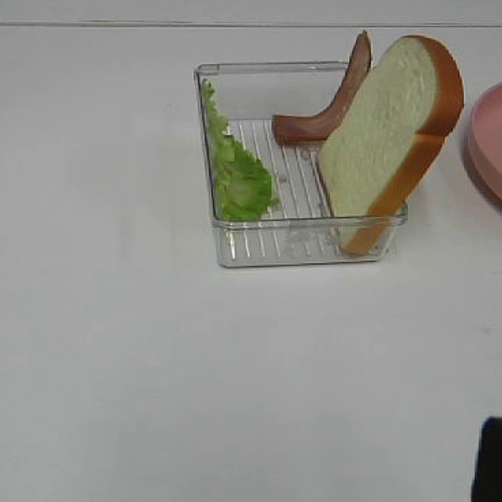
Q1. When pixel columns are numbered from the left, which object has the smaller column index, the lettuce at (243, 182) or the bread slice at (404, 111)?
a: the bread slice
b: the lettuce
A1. b

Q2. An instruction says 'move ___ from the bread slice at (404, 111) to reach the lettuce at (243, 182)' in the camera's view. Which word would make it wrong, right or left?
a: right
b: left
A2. a

